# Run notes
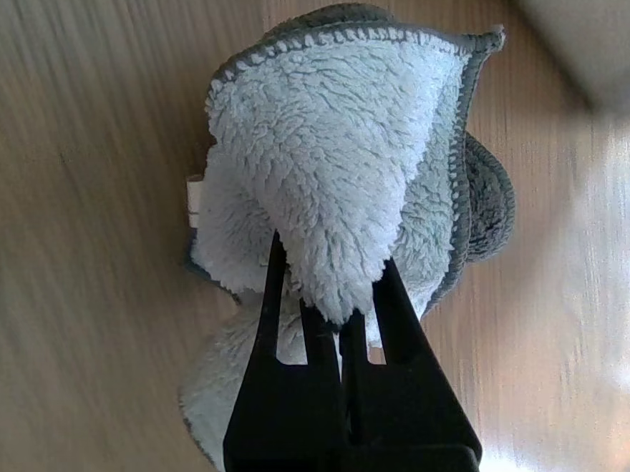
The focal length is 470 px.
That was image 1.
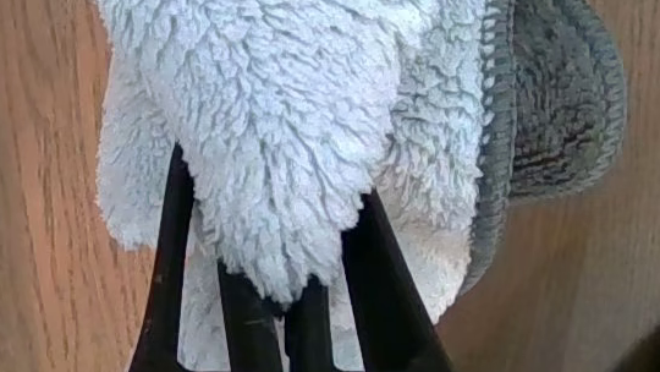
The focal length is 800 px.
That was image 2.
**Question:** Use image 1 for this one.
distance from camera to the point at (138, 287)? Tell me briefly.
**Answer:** Somewhere near 19.4cm.

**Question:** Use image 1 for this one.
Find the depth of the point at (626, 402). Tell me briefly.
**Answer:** About 62.8cm from the camera.

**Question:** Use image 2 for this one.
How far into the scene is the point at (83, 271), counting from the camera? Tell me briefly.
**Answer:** The depth is 50.7cm.

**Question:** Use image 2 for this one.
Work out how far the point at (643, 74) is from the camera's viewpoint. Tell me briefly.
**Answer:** It's roughly 50.4cm from the lens.

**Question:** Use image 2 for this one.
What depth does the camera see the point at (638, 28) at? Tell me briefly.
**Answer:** Somewhere near 49.1cm.

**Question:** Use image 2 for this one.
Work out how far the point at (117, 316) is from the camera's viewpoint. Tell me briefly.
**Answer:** The depth is 52.6cm.

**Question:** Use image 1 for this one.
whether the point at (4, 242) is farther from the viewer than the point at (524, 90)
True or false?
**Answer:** False.

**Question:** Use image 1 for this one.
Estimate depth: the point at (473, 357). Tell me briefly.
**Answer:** About 39.8cm from the camera.

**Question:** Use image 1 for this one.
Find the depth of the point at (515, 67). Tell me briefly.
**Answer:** 31.7cm, roughly.

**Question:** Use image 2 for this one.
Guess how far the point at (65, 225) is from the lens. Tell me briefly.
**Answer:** Depth: 49.1cm.

